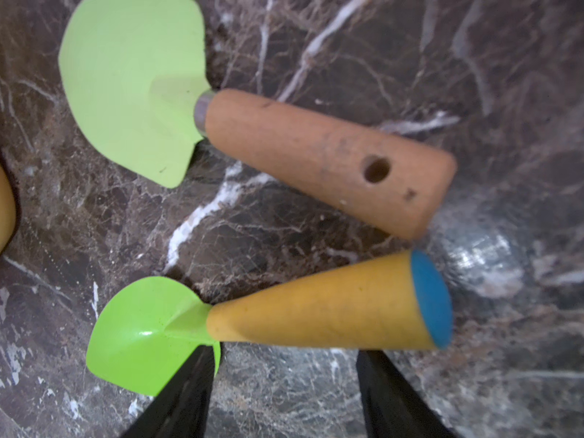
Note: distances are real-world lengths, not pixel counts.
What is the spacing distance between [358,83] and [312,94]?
0.017 meters

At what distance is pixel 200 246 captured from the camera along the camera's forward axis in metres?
0.129

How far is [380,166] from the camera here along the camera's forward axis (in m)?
0.062

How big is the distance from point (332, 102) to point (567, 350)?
0.371 ft

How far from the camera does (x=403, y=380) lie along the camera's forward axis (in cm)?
7.5

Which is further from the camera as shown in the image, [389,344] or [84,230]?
[84,230]

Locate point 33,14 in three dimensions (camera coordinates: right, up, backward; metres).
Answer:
(-0.147, 0.108, -0.132)

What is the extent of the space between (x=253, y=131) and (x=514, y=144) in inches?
3.23

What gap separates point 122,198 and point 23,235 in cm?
12.5

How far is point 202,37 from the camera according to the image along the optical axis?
9.9 centimetres

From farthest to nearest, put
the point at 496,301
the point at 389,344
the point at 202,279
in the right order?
the point at 202,279, the point at 496,301, the point at 389,344

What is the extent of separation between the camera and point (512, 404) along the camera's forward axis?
0.096 metres

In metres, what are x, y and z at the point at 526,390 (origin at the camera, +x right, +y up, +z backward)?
(0.085, -0.058, -0.093)

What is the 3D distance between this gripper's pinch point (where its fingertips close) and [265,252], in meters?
0.043

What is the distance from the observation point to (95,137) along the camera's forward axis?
125 mm

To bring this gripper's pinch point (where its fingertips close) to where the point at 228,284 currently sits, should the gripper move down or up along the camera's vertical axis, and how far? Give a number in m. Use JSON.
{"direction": "up", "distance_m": 0.018}

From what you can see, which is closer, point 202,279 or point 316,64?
point 316,64

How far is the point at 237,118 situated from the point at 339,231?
5.7 cm

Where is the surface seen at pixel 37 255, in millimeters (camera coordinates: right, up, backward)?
(-202, -27, -185)

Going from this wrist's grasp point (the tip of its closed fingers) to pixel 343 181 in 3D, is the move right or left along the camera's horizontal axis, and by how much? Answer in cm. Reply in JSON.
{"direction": "right", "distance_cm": 1.7}

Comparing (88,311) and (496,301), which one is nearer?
(496,301)

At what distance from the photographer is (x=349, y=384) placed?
0.117m

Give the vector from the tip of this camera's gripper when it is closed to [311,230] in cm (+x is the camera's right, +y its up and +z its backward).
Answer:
(1.2, 4.6, -1.2)

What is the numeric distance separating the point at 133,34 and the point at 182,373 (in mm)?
130

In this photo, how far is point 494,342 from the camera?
0.306 feet

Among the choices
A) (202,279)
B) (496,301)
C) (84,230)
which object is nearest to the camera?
(496,301)

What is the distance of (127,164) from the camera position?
0.396 ft
